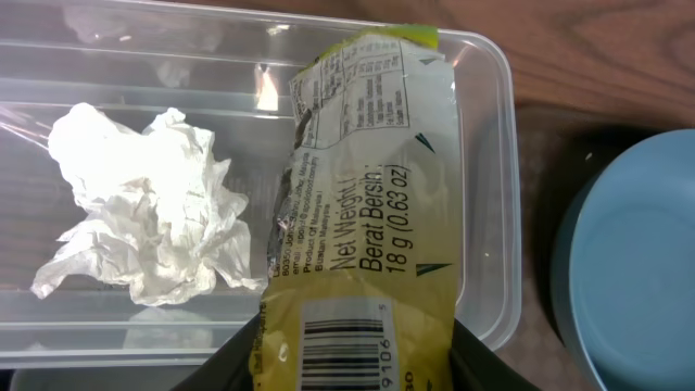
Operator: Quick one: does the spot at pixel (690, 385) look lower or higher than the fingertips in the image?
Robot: lower
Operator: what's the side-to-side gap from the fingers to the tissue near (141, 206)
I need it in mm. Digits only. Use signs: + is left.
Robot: +106
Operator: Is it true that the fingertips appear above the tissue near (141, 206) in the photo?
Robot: no
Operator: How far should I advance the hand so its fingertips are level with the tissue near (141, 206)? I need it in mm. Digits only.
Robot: 87
